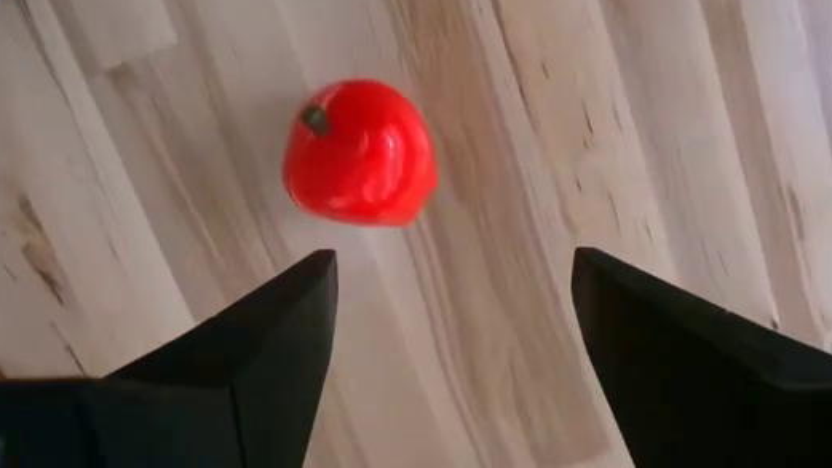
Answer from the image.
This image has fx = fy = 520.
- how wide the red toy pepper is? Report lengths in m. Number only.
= 0.056
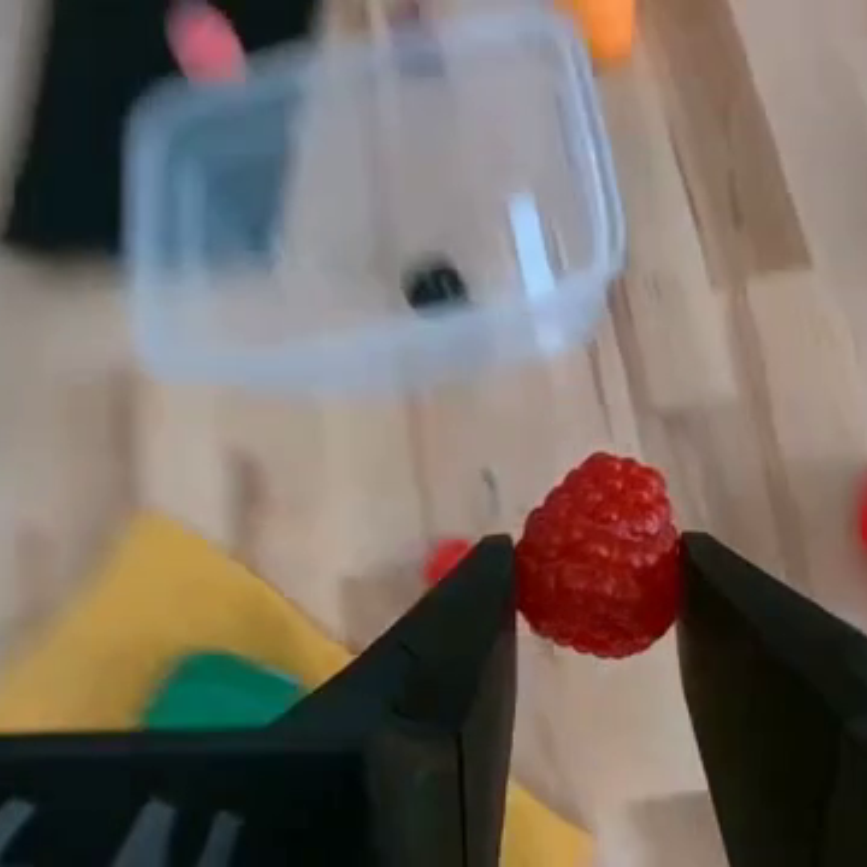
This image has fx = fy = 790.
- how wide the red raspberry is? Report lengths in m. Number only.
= 0.021
